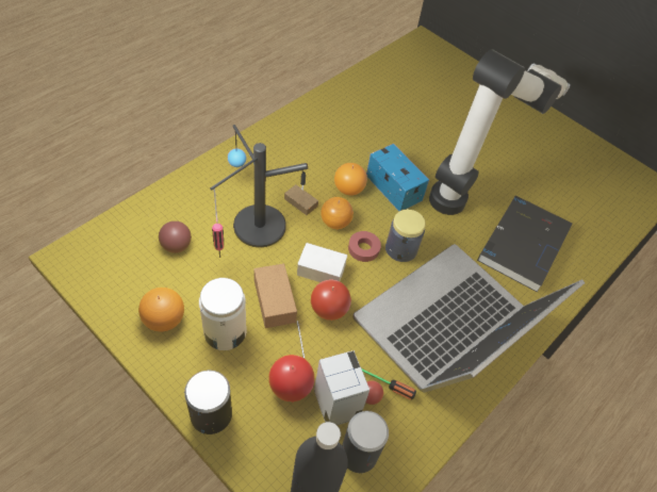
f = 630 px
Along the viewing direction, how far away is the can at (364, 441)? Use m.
~0.98m
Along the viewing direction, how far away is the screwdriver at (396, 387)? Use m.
~1.15m
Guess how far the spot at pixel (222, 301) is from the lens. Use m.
~1.09m
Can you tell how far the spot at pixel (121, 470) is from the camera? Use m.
~1.94m
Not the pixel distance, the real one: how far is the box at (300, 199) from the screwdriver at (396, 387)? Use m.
~0.48m
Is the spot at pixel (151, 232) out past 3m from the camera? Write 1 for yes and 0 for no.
0
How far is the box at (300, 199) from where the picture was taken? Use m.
~1.40m
